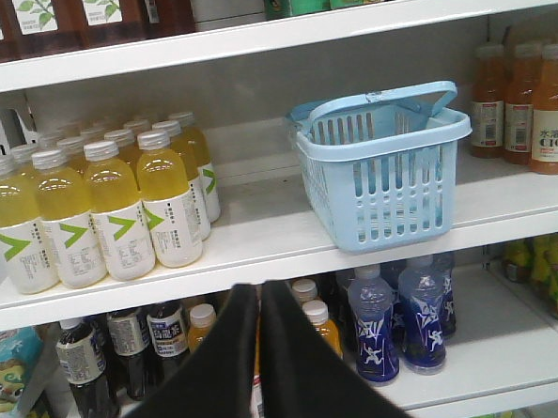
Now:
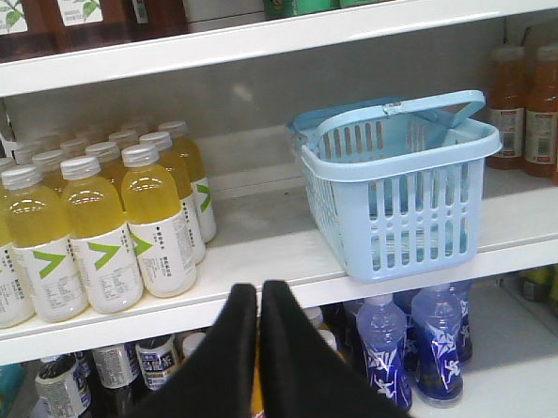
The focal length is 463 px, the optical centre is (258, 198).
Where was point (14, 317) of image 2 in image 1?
[41, 283]
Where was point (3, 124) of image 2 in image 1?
[25, 115]
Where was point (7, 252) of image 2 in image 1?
[35, 225]
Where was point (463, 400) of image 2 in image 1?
[447, 368]
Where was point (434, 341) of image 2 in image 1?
[419, 313]
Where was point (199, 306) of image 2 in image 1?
[205, 275]
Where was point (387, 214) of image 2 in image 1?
[371, 191]
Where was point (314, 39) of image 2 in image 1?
[306, 37]
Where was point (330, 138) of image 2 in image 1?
[324, 127]
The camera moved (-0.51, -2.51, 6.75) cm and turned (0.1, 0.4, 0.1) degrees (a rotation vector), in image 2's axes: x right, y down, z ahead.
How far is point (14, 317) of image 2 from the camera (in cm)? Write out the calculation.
Same point in image 1: (41, 283)
Lens distortion: small
Without the rotation = (41, 283) rotated by (-0.1, -0.4, -0.1) degrees = (37, 285)
Disparity in y = 285 - 317 = -32 px
Pixels from centre = 285 - 198 = 87 px
Depth = (focal length * move down - pixels from centre * move ahead) / disparity = (463 * (-2.51) - 87 * 6.75) / (-32) = (-1162.13 - 587.25) / (-32) = -1749.38 / (-32) = 54.7 cm
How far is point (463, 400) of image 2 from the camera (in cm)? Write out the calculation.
Same point in image 1: (447, 368)
Lens distortion: small
Without the rotation = (447, 368) rotated by (-0.1, -0.4, -0.1) degrees = (444, 368)
Disparity in y = 368 - 400 = -32 px
Pixels from centre = 368 - 198 = 170 px
Depth = (focal length * move down - pixels from centre * move ahead) / disparity = (463 * (-2.51) - 170 * 6.75) / (-32) = (-1162.13 - 1147.5) / (-32) = -2309.63 / (-32) = 72.2 cm
